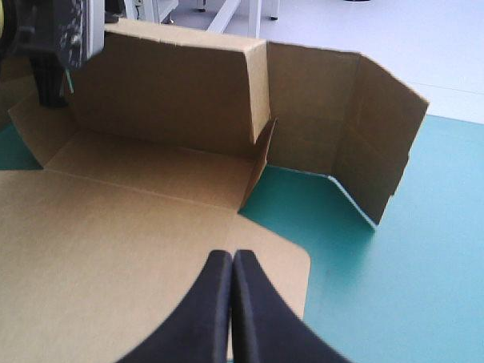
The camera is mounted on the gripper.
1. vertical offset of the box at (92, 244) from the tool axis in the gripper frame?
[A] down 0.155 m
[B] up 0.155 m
[A] down 0.155 m
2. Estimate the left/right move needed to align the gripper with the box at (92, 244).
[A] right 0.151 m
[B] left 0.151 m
[B] left 0.151 m
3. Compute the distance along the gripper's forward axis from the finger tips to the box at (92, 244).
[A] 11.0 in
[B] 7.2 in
[A] 11.0 in
